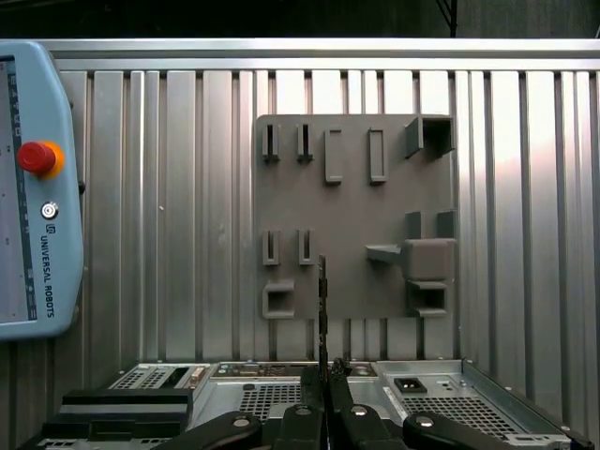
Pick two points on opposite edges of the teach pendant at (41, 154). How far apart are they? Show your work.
Physical span ≈ 28.6 cm
Edges: (41, 45), (41, 337)
Span in the image = 337 − 45 = 292 px
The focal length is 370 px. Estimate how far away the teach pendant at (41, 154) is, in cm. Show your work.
Depth = focal length × physical span / span in the image = 370 × 28.6 / 292 = 36.2 cm
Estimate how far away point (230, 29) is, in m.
1.216
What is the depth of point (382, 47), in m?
0.405
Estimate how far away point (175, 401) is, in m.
0.259
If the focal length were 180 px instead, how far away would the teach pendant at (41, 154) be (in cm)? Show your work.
Depth = focal length × physical span / span in the image = 180 × 28.6 / 292 = 17.6 cm
